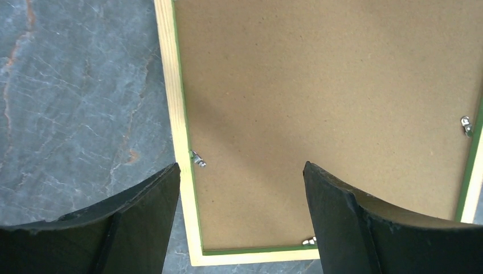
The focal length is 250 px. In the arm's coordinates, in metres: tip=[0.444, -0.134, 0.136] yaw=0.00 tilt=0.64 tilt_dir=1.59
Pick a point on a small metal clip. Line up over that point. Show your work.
Small metal clip: pixel (196, 158)
Going straight down, the gripper lands at: (244, 128)
Offset right in the picture ≈ -0.052 m
Offset up in the picture ≈ -0.032 m
Picture right, in the arm's axes = (cos(yaw), sin(yaw)) = (cos(0.00), sin(0.00)) = (1.000, 0.000)
Picture up, in the arm's axes = (-sin(yaw), cos(yaw)) = (0.000, 1.000)
Move = offset right * picture right + offset up * picture up = -0.052 * (1.000, 0.000) + (-0.032) * (0.000, 1.000) = (-0.052, -0.032) m
Target = tip + move = (0.444, -0.134) + (-0.052, -0.032) = (0.392, -0.166) m
Length of the move = sqrt((-0.052)^2 + (-0.032)^2) = 0.061 m
Already lined up (within 0.02 m)? 0.061 >= 0.02, so no
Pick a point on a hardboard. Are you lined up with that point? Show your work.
Hardboard: pixel (332, 83)
Going straight down, the gripper lands at: (244, 128)
Offset right in the picture ≈ 0.090 m
Offset up in the picture ≈ 0.048 m
Picture right, in the arm's axes = (cos(yaw), sin(yaw)) = (cos(0.00), sin(0.00)) = (1.000, 0.000)
Picture up, in the arm's axes = (-sin(yaw), cos(yaw)) = (0.000, 1.000)
Move = offset right * picture right + offset up * picture up = 0.090 * (1.000, 0.000) + 0.048 * (0.000, 1.000) = (0.090, 0.048) m
Target = tip + move = (0.444, -0.134) + (0.090, 0.048) = (0.534, -0.086) m
Length of the move = sqrt(0.090^2 + 0.048^2) = 0.102 m
Lined up (within 0.02 m)? 0.102 >= 0.02, so no
